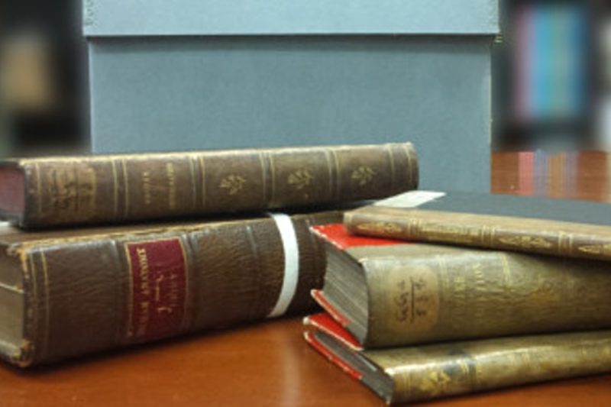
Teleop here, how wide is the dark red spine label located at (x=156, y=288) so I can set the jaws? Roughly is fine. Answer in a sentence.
The true width of the dark red spine label located at (x=156, y=288) is 30 mm.

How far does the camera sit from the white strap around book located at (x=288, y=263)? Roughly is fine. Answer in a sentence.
The scene depth at the white strap around book located at (x=288, y=263) is 769 mm.

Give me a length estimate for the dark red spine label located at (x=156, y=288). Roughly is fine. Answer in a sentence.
Based on the photo, the length of the dark red spine label located at (x=156, y=288) is estimated at 55 mm.

